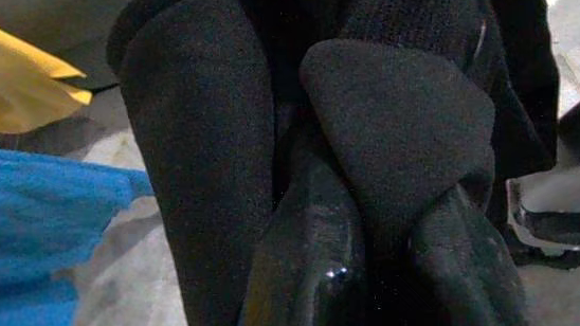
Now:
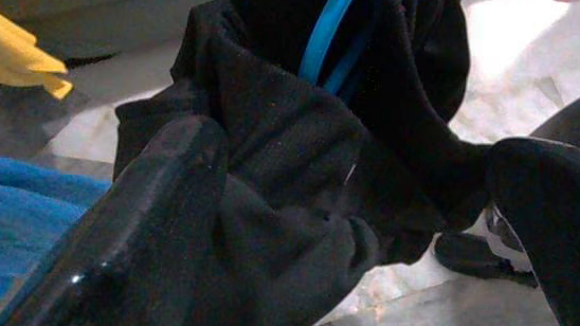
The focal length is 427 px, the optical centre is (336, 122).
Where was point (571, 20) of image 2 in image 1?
out of view
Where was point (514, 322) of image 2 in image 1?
[551, 306]
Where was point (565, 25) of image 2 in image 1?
[571, 0]
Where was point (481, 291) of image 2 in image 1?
hidden
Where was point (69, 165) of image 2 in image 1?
hidden
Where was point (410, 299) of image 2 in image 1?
hidden
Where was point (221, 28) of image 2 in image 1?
moved
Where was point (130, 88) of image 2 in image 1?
hidden
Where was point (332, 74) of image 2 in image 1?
moved
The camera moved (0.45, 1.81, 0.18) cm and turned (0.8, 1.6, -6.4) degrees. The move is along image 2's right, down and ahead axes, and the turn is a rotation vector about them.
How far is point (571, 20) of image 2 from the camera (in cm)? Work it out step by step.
Same point in image 1: out of view, so can't triangulate
Depth ≈ 95.5 cm
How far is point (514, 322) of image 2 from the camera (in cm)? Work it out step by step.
Same point in image 1: (551, 306)
Lens distortion: small
With the camera's turn undone = (551, 306) rotated by (-0.8, -1.6, 6.4) degrees = (516, 333)
Parallax in y = 333 − 322 = 11 px
Pixels from centre = 333 − 122 = 211 px
Depth = (focal length × move down − pixels from centre × move ahead) / parallax = (427 × 1.81 − 211 × 0.18) / 11 = (772.87 − 37.98) / 11 = 734.89 / 11 = 66.8 cm
